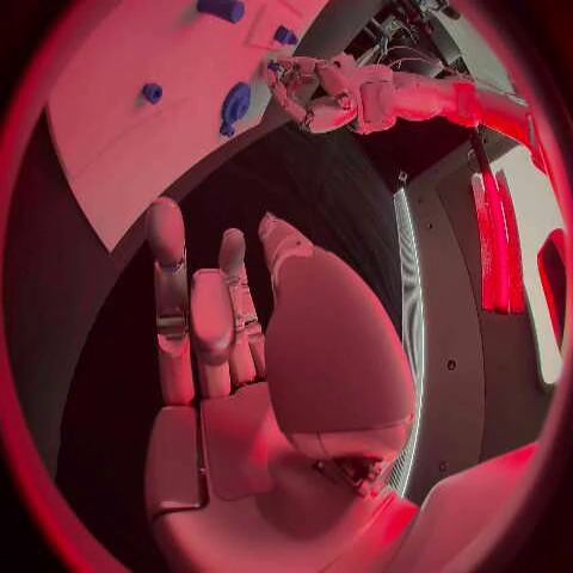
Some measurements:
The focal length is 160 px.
Can you tell how much farther the camera is from the spot at 216,124 than from the spot at 164,142?
A. 10.8 centimeters
B. 17.1 centimeters
C. 6.8 centimeters
D. 27.2 centimeters
C.
Camera distance of the spot at 226,112?
A. 18.3 centimeters
B. 35.0 centimeters
A.
What's the depth to the spot at 230,119?
A. 43.2 centimeters
B. 29.4 centimeters
C. 20.0 centimeters
C.
How much is the distance from the spot at 226,112 to the spot at 230,119?
A. 1.8 centimeters
B. 6.0 centimeters
C. 3.3 centimeters
D. 11.1 centimeters
A.
How far do you reckon the spot at 164,142 is from the spot at 216,124?
A. 15.8 centimeters
B. 10.5 centimeters
C. 7.0 centimeters
B.
